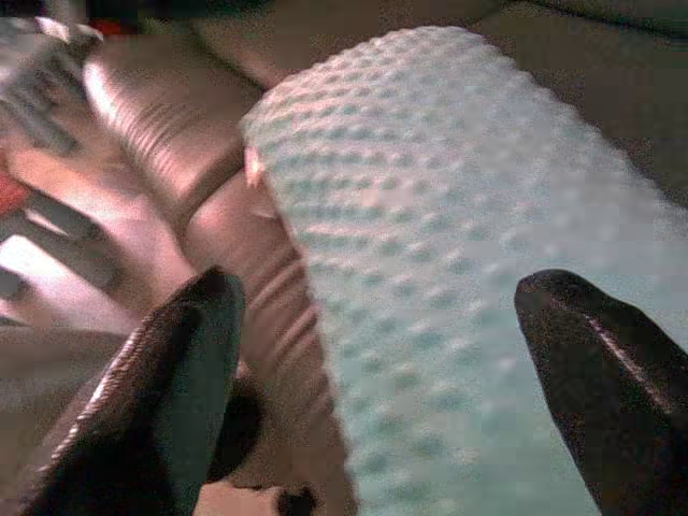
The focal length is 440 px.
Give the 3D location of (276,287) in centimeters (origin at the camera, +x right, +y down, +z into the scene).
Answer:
(-5.5, 2.7, 36.5)

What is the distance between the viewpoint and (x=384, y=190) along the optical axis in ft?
0.762

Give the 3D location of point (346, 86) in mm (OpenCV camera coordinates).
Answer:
(3, -119, 307)

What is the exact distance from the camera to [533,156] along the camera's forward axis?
0.221 m

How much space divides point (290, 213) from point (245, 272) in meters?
0.111

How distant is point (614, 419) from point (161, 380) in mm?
72

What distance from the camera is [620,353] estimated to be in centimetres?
6.9

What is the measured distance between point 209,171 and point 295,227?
0.840 feet

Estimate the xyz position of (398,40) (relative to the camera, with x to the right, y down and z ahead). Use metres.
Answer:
(0.042, -0.164, 0.332)

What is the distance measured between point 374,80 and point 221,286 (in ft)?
0.826

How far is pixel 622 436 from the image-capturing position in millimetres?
70

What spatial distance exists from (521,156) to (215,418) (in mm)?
198

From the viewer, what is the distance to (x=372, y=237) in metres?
0.220

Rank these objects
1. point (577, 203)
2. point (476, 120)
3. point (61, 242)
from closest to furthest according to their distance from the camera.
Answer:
point (577, 203) → point (476, 120) → point (61, 242)

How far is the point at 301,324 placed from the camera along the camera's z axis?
33.7cm

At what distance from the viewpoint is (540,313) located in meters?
0.094

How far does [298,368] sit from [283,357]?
1.8 cm

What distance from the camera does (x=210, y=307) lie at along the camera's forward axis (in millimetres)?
81

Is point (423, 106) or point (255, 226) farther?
point (255, 226)

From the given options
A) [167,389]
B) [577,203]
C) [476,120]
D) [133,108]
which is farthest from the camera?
[133,108]

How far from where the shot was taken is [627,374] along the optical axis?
0.067 m

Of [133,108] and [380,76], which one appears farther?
[133,108]

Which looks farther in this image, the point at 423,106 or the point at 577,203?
the point at 423,106
